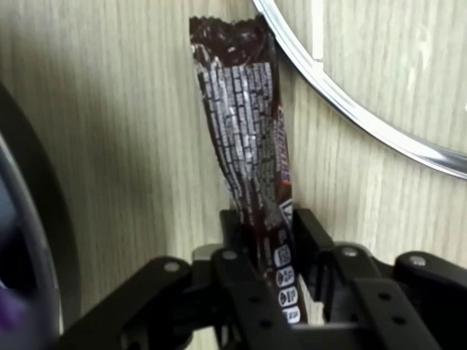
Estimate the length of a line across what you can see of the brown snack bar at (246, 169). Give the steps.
True span ≈ 2.6 cm
Edge pixels: (222, 172), (289, 164)
Apparent span = √((289 − 222)² + (172 − 164)²) = 67 px
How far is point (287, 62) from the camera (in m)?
0.163
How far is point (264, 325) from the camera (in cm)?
8.8
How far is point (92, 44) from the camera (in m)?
0.168
